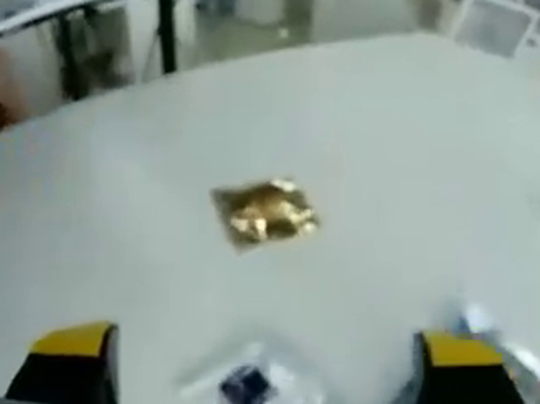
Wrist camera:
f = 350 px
How wide should I open the fingers to get around the gold foil sachet? Give it in centimeters. Digits only.
6
Depth reading at the gold foil sachet? Give it in centimeters. Digits only.
25
